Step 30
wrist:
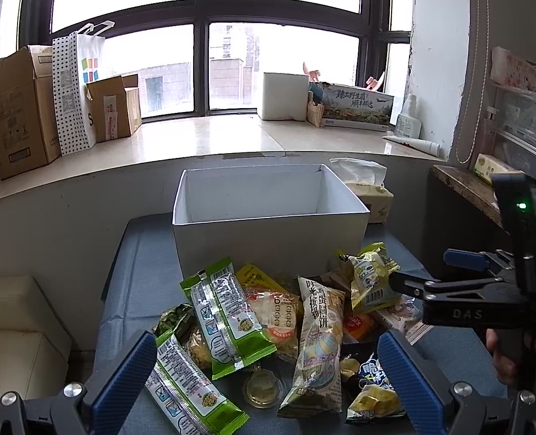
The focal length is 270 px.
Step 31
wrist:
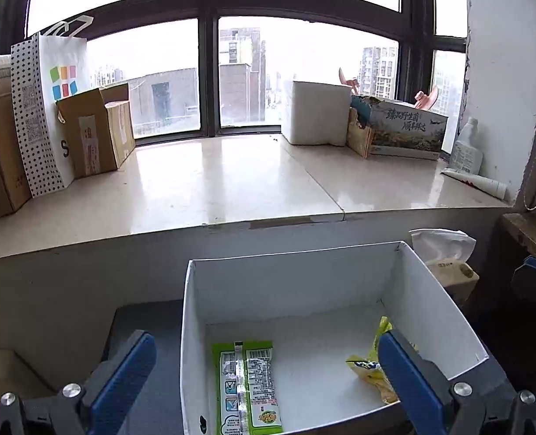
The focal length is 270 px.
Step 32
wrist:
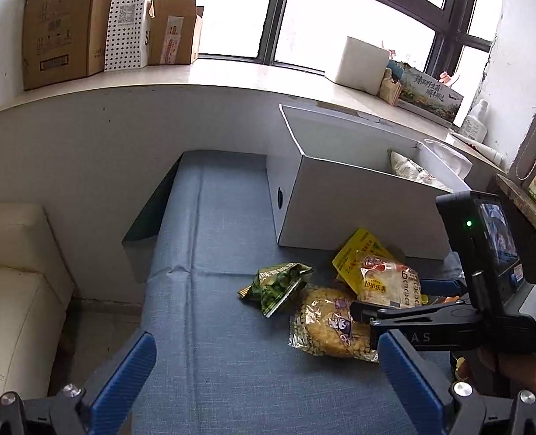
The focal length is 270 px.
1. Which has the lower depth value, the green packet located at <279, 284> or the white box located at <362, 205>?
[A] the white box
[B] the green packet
[B]
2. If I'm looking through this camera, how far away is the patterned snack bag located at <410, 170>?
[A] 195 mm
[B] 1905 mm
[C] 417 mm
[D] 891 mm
[C]
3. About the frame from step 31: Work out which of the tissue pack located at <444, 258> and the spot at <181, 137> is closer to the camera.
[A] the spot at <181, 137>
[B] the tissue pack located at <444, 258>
[B]
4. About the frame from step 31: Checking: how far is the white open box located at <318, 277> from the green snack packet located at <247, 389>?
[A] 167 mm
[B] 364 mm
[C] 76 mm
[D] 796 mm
[A]
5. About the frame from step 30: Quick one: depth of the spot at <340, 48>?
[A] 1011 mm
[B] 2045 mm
[A]
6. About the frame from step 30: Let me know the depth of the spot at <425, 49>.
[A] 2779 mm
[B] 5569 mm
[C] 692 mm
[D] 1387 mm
[C]
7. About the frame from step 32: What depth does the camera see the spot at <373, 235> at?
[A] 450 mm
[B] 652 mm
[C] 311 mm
[C]
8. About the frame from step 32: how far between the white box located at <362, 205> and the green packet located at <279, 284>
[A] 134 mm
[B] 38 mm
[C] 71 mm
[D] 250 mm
[A]
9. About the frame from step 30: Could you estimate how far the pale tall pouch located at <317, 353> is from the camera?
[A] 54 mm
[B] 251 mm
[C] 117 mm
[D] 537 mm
[B]
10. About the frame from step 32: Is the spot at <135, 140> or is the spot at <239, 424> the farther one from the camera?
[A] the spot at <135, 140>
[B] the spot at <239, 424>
[A]
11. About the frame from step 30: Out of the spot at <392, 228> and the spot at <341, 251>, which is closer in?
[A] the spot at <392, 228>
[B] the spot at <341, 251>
[B]
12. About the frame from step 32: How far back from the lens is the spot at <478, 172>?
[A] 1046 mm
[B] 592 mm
[B]
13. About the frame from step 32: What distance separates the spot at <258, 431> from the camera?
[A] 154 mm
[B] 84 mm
[A]
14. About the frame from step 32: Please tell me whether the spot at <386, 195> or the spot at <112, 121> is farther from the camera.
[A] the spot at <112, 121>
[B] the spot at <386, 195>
[A]
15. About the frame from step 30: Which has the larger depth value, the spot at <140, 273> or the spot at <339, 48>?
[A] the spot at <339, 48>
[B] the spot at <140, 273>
[A]
